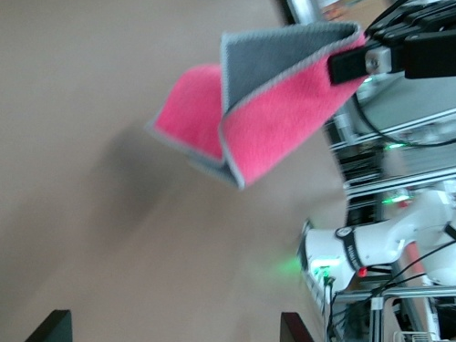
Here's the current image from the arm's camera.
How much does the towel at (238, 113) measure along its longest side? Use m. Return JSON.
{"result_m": 0.166}
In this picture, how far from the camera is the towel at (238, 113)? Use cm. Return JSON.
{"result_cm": 28.4}
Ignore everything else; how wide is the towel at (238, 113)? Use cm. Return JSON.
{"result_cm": 10.4}
